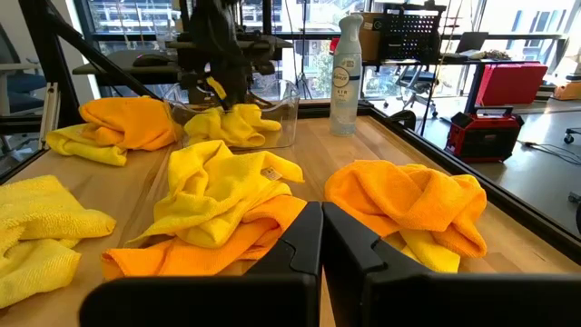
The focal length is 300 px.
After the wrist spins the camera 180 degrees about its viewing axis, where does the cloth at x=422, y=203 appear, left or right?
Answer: left
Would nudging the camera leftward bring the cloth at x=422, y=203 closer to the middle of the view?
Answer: no
